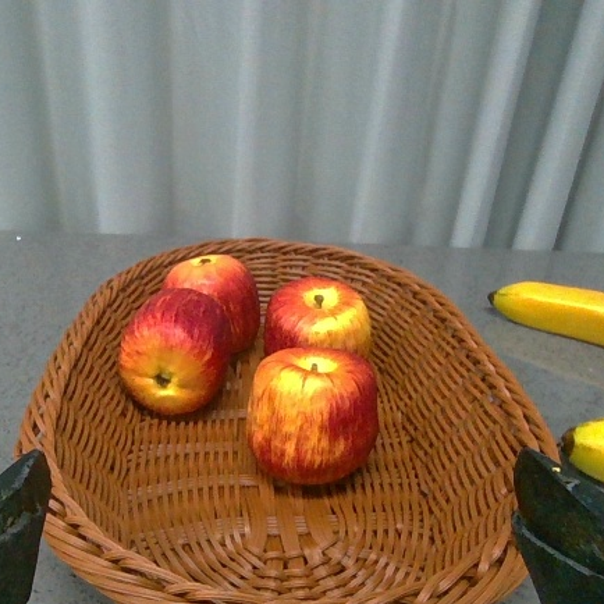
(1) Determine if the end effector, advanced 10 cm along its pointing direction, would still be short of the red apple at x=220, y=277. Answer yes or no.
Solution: Yes
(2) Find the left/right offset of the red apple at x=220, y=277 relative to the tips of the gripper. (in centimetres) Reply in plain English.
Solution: 1.0 cm to the left or so.
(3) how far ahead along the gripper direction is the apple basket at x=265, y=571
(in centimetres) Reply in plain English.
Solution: 8.4 cm.
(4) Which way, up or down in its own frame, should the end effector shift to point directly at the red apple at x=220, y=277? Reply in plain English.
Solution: You'd move down.
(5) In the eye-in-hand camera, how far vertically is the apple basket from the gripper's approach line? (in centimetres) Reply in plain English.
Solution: 14.1 cm down in the wrist view.
